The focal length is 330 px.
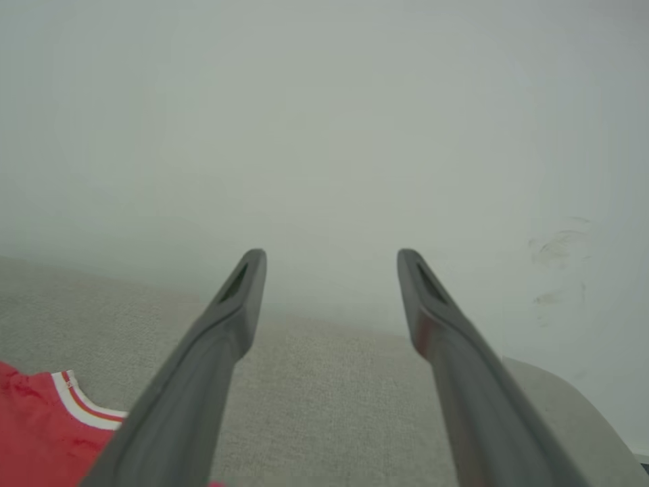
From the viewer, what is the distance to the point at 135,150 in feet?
1.980

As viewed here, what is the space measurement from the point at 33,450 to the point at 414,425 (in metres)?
0.300

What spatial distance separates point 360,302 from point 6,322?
1.656 feet

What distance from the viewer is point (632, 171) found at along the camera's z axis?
1.590 ft

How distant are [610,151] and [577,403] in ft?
1.209

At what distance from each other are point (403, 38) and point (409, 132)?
13.4 cm

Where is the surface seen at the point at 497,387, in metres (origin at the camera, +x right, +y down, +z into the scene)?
(0.033, 0.027, 0.062)

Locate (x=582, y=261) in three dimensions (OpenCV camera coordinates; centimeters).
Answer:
(43.5, 3.0, 54.2)

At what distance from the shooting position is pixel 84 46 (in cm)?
55.5

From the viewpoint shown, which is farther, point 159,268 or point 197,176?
point 159,268

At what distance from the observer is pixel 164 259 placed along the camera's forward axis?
0.673 metres

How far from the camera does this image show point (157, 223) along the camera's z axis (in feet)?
2.127

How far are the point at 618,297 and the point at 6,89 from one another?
1186 millimetres

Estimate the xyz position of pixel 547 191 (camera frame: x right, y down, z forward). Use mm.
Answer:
(354, -84, 514)

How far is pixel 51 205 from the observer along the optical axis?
67.8 centimetres

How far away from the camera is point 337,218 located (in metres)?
0.585

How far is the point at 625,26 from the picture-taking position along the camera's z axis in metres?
0.424

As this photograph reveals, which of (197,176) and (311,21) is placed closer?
(311,21)

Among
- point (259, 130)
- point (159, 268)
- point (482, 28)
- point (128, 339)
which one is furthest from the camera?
point (159, 268)

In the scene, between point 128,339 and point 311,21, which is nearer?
point 128,339

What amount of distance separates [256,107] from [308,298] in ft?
1.178

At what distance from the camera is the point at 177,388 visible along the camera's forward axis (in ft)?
0.218

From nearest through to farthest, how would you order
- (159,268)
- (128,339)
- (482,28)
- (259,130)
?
(128,339) < (482,28) < (259,130) < (159,268)
